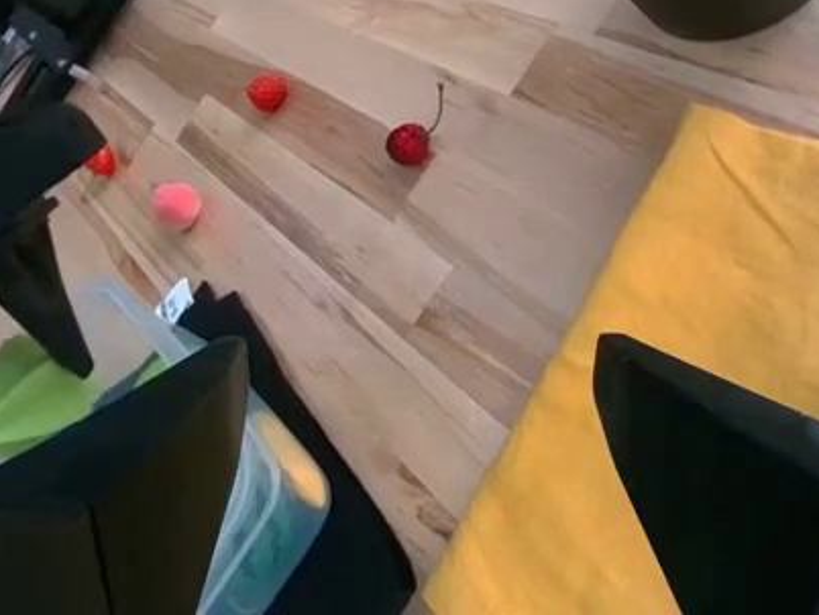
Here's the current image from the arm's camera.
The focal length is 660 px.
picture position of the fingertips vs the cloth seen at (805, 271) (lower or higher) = lower
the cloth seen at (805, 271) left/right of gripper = right
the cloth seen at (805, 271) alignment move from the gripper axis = right 14.1 centimetres; down 3.2 centimetres
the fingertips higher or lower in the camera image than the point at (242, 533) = higher
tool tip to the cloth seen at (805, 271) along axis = 11.6 centimetres
